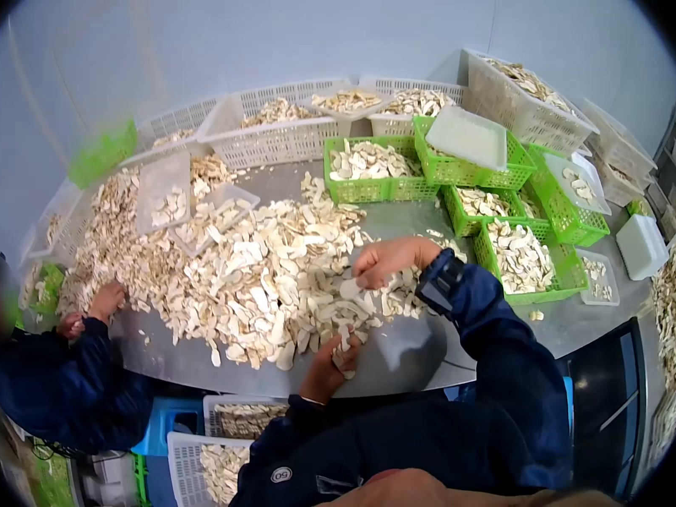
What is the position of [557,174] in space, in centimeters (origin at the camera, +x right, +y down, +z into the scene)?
(61.5, -21.5, 49.9)

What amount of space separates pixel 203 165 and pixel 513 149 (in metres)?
1.03

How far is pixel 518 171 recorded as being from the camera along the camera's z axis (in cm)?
56.2

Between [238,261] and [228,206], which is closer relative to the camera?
[238,261]

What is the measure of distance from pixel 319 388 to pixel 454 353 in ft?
0.99

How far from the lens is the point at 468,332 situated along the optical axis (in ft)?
1.20

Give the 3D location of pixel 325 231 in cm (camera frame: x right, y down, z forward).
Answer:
(-2.9, -5.2, 60.1)

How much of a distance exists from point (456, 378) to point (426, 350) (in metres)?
0.10

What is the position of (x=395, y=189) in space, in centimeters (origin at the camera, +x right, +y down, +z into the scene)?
(16.3, -18.2, 71.1)

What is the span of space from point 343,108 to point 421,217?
407 millimetres

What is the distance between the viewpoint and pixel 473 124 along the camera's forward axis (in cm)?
62.5

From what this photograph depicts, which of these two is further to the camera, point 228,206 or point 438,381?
point 228,206

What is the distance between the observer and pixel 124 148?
2.457ft

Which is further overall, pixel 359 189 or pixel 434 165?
pixel 359 189

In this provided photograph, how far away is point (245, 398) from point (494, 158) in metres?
1.22

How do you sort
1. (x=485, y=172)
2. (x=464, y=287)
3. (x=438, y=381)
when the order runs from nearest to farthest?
(x=464, y=287) → (x=438, y=381) → (x=485, y=172)

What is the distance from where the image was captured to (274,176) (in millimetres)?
846

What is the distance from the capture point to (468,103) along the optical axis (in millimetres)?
896

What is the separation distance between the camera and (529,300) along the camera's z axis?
1.733ft

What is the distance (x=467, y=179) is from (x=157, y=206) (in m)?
0.93

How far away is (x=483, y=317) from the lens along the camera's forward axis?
0.35 m

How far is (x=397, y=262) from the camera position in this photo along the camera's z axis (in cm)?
41.6

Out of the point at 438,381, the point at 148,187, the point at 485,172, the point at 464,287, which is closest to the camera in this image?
the point at 464,287
